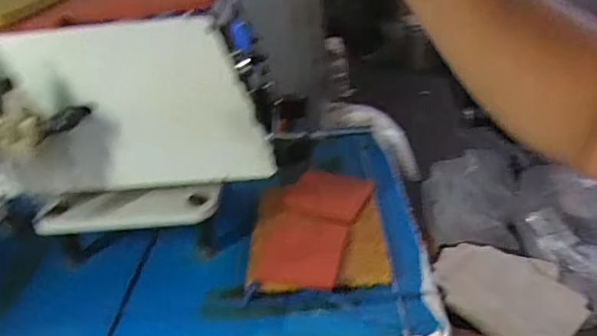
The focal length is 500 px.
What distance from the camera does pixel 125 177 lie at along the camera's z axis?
1.626 feet

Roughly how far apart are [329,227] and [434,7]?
0.287m

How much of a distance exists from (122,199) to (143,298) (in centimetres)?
10.0

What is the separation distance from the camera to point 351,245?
51.8cm

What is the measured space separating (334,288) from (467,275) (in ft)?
3.006

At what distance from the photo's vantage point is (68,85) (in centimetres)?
43.9

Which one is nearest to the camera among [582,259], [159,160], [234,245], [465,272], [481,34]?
[481,34]

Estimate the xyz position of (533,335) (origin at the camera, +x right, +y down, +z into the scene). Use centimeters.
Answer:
(51.7, 36.8, 112.9)

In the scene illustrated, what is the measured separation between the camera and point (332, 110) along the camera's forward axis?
1.502 meters

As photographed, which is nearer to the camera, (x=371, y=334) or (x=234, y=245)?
(x=371, y=334)

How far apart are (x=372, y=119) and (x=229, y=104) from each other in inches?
44.64

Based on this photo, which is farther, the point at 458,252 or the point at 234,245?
the point at 458,252

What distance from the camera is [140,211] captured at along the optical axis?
0.502 metres

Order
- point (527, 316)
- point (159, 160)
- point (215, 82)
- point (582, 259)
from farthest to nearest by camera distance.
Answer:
1. point (582, 259)
2. point (527, 316)
3. point (159, 160)
4. point (215, 82)

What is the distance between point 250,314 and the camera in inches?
18.09

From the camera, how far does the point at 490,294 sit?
4.025 ft

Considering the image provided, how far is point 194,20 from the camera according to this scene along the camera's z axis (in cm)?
40.6

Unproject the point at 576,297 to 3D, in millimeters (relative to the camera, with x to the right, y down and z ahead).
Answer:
(639, 297, 1182)

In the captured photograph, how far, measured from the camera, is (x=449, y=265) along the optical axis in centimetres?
130.1

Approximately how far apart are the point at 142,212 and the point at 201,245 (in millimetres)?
73

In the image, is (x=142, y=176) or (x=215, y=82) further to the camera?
(x=142, y=176)

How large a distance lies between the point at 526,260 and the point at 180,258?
1.078m

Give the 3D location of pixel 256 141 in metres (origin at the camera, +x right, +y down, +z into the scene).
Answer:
(-0.040, -0.025, 0.464)
